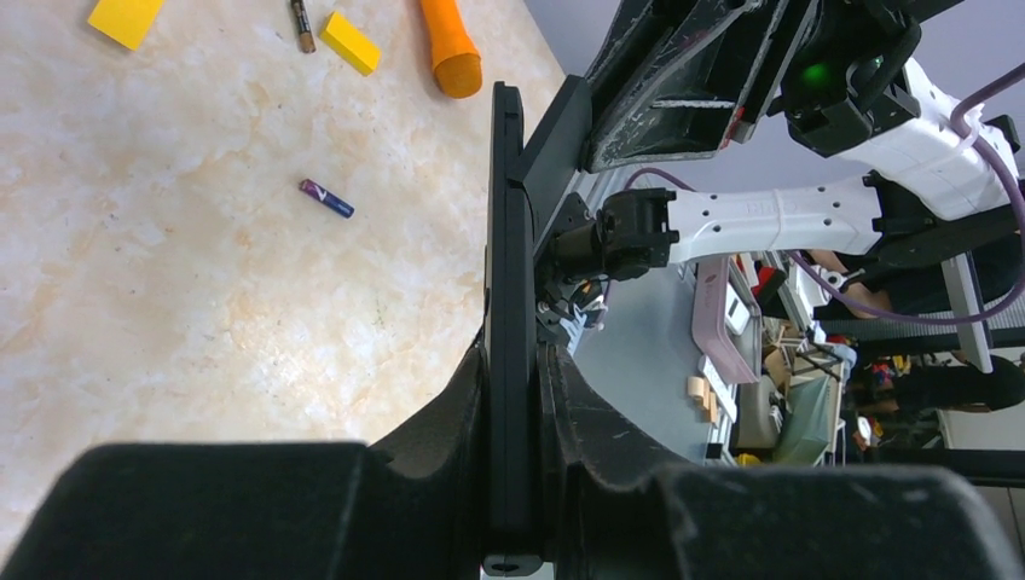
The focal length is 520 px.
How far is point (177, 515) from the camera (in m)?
0.031
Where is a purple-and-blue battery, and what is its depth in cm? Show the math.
Pixel: (307, 186)
Opposite edges: (301, 182), (352, 213)
Span in the image = √((352 − 301)² + (213 − 182)²) = 60 px
True span ≈ 4.4 cm
Depth = focal length × true span / span in the image = 520 × 4.4 / 60 = 38.1 cm
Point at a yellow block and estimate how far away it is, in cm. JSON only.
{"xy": [347, 41], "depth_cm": 44.0}
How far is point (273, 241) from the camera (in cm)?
37.5
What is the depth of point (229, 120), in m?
0.365
